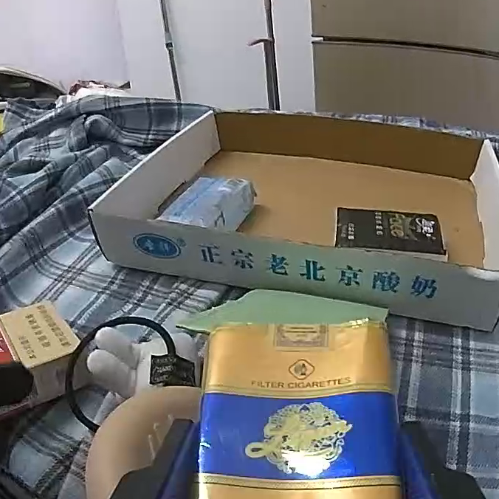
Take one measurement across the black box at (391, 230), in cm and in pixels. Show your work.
Physical size ≈ 6.3 cm
Endpoints: (335, 226), (442, 235)
Size in pixels = √((442 - 335)² + (235 - 226)²) = 107 px
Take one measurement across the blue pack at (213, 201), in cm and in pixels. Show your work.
Physical size ≈ 5.1 cm
Endpoints: (178, 195), (253, 208)
Size in pixels = √((253 - 178)² + (208 - 195)²) = 76 px
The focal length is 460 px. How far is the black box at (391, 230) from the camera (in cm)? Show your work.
Distance = focal length × physical size / size in pixels = 460 × 6.3 / 107 = 27.1 cm
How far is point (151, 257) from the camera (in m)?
0.255
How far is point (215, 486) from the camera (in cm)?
9.6
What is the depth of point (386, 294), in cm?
22.4
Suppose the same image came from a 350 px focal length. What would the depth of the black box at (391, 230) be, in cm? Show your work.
Distance = focal length × physical size / size in pixels = 350 × 6.3 / 107 = 20.6 cm
